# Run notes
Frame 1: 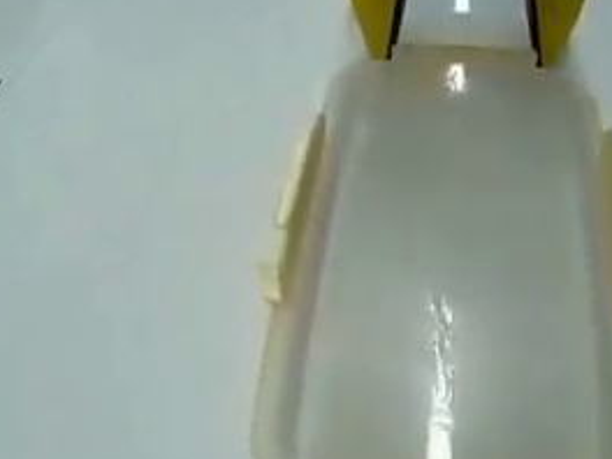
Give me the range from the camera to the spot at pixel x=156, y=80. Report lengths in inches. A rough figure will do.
Around 10 inches.
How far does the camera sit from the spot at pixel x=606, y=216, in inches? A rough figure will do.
6 inches.
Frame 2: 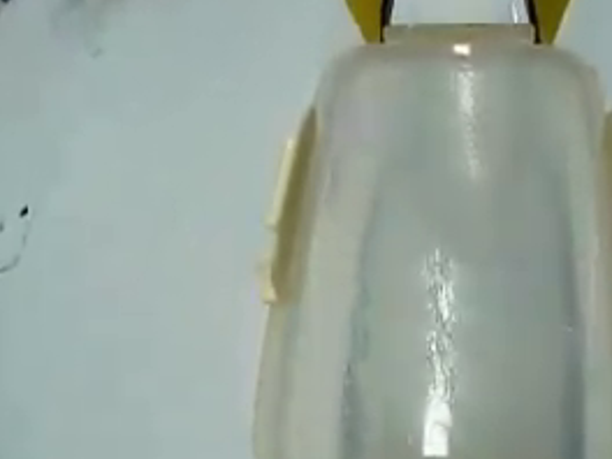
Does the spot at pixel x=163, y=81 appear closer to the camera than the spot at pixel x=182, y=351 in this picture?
Nope.
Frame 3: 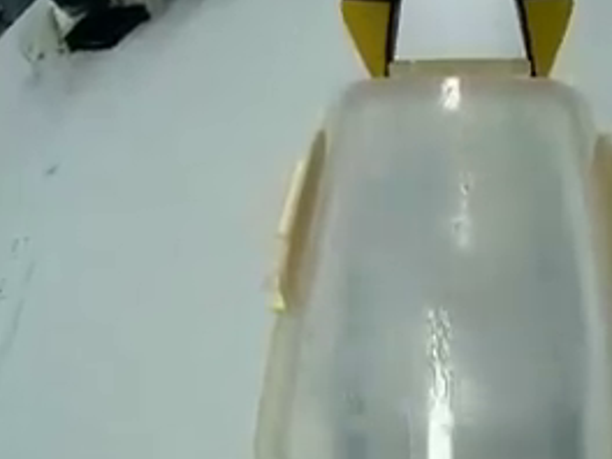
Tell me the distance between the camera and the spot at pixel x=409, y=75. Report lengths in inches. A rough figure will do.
It's roughly 8 inches from the lens.
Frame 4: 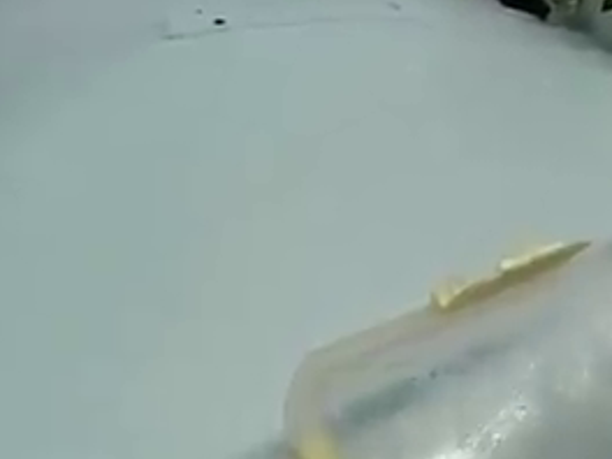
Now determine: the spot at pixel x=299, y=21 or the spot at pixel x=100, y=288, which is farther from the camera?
The spot at pixel x=299, y=21 is deeper.
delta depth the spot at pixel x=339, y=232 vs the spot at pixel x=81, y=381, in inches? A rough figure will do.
That's about 3 inches.
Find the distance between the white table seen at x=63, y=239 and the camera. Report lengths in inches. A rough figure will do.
10 inches.
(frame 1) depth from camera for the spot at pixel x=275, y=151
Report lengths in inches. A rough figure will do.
It's about 8 inches away.
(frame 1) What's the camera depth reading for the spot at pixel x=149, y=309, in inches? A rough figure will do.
7 inches from the camera.
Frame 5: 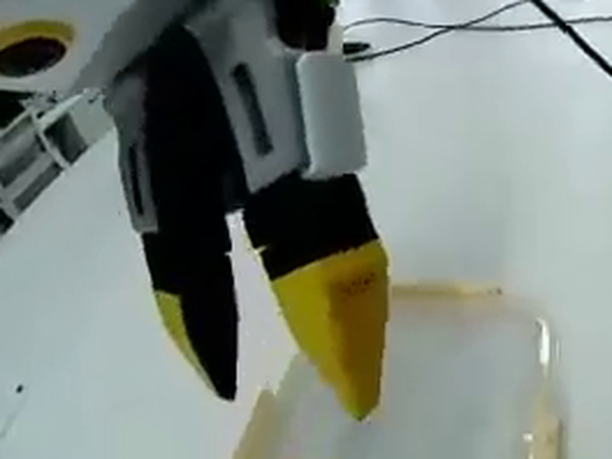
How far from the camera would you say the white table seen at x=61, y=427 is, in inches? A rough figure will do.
Depth: 14 inches.
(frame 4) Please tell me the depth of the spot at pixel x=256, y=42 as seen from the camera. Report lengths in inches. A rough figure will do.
Around 17 inches.
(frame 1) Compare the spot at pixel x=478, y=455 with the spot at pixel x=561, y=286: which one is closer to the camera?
Pretty sure it's the spot at pixel x=478, y=455.
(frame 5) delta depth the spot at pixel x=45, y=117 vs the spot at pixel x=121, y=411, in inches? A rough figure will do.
Looks like 105 inches.
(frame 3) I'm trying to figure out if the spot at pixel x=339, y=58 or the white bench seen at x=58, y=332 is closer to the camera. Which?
The white bench seen at x=58, y=332 is in front.
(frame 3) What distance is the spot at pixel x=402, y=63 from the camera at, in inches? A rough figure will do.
The spot at pixel x=402, y=63 sits about 8 inches away.
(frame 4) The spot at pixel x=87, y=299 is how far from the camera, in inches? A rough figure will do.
I'd say 9 inches.
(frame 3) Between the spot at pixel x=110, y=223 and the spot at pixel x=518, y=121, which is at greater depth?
The spot at pixel x=110, y=223 is further away.
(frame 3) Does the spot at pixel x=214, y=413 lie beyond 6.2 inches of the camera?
Yep.
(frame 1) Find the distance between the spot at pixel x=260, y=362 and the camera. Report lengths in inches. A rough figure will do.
6 inches.
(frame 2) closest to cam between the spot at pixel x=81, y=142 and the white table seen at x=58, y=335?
Pretty sure it's the white table seen at x=58, y=335.
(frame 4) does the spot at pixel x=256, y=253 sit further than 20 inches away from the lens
Nope.
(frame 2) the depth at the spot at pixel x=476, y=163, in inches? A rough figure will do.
Estimated at 7 inches.
